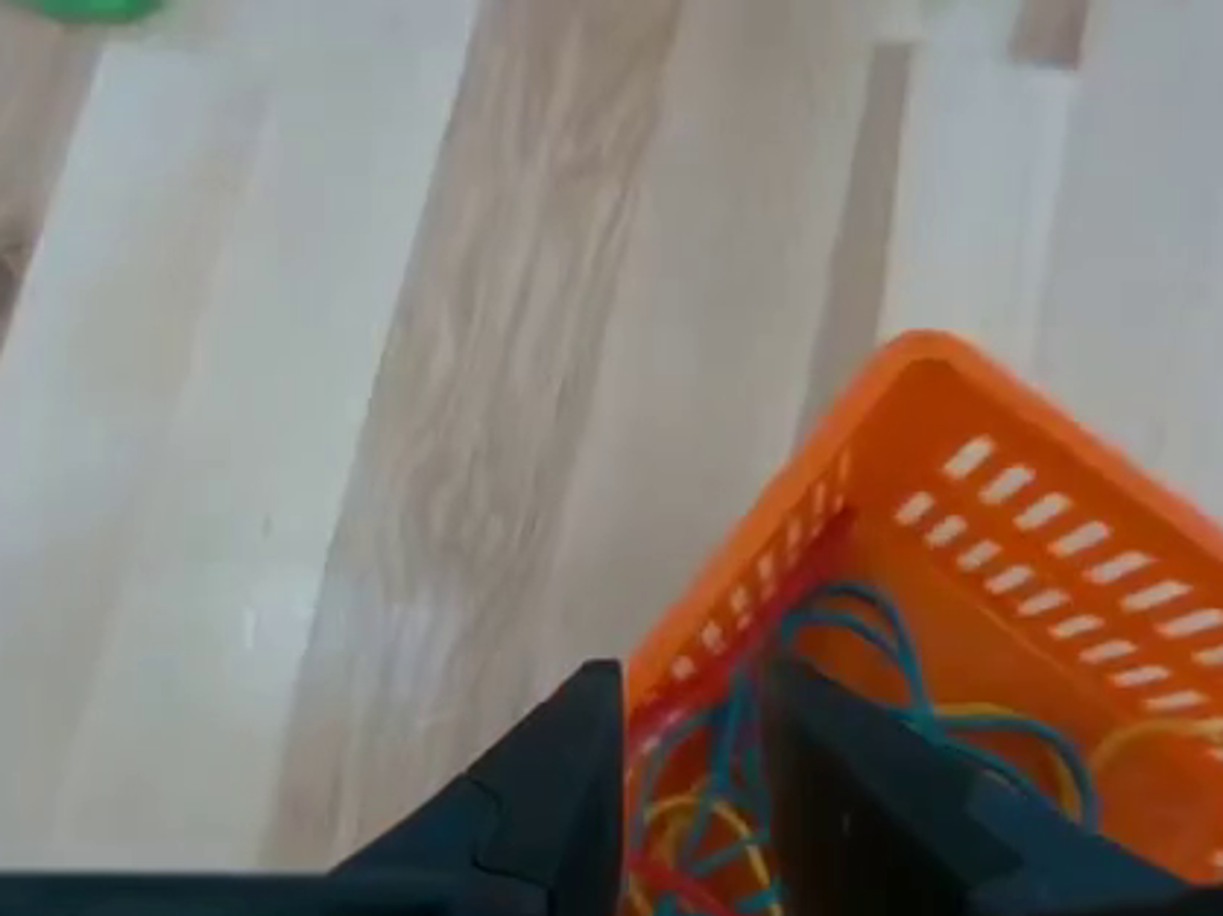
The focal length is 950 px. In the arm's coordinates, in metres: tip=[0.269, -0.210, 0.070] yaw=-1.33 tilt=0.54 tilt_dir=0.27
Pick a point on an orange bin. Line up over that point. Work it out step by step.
Orange bin: pixel (1104, 618)
Where the gripper would land: (675, 709)
Gap right in the picture ≈ 0.072 m
Gap up in the picture ≈ 0.014 m
Picture right, in the arm's axes = (cos(yaw), sin(yaw)) = (cos(-1.33), sin(-1.33)) = (0.238, -0.971)
Picture up, in the arm's axes = (-sin(yaw), cos(yaw)) = (0.971, 0.238)
Move = gap right · picture right + gap up · picture up = 0.072 · (0.238, -0.971) + 0.014 · (0.971, 0.238) = (0.031, -0.067) m
Goal = tip + move = (0.269, -0.210) + (0.031, -0.067) = (0.300, -0.277) m
Length of the move = √(0.031² + (-0.067)²) = 0.074 m
Lined up to begin with (within 0.02 m)? 0.074 ≥ 0.02, so no
